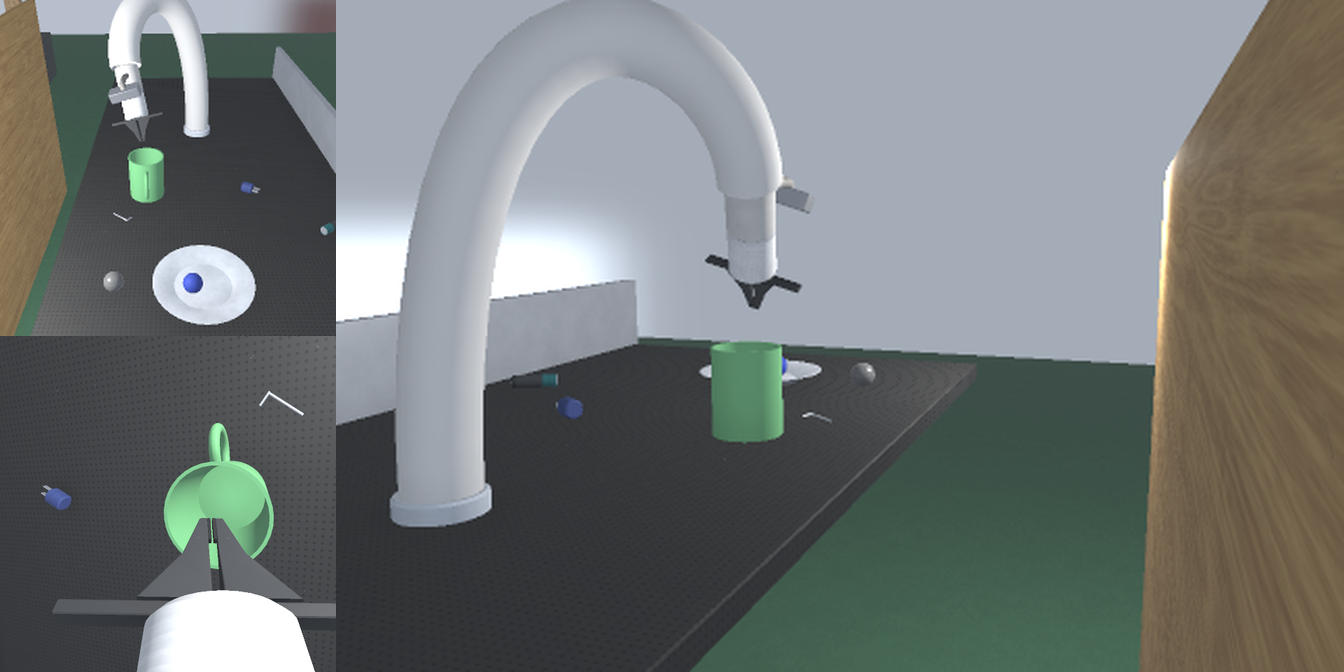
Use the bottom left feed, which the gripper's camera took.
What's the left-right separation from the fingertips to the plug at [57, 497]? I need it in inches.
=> 9 left
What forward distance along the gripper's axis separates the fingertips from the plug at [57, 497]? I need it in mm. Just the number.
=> 169
